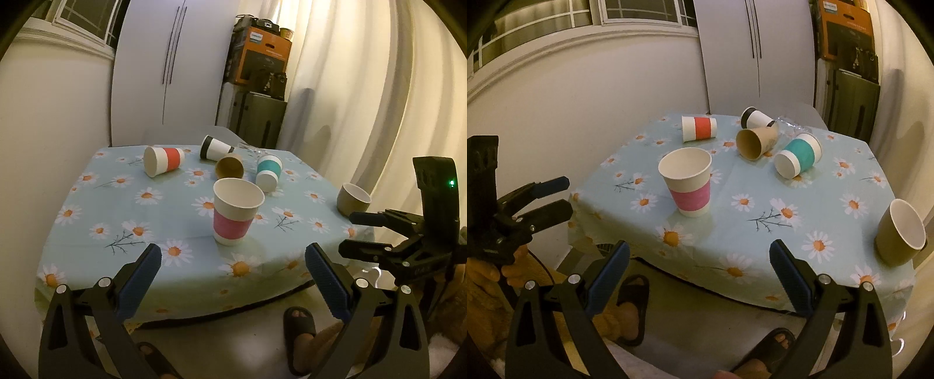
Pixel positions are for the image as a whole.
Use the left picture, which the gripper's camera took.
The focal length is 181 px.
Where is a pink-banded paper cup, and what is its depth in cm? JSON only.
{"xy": [235, 211], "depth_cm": 23.6}
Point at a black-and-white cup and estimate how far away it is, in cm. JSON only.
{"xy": [215, 148], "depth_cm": 50.6}
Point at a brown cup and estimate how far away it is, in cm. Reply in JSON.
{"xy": [230, 167], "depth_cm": 44.2}
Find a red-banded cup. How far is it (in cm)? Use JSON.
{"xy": [163, 160], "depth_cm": 39.2}
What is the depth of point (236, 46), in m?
1.13
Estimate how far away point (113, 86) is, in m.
1.05
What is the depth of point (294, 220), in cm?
37.4
